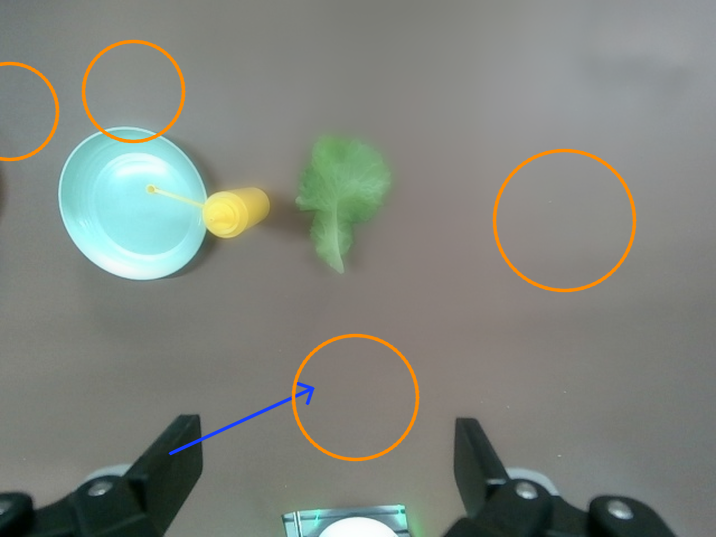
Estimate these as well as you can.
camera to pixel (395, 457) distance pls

26.3 inches.

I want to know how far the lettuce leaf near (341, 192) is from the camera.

22.0 inches.

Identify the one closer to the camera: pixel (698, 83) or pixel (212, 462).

Pixel (698, 83).

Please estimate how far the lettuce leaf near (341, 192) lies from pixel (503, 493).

19.0 inches.

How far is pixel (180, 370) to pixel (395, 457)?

13.9 inches.

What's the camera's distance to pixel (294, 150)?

22.4 inches.

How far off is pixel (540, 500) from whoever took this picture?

3.9 inches.

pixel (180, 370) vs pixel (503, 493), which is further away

Pixel (180, 370).

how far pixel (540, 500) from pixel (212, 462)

27.0 inches.

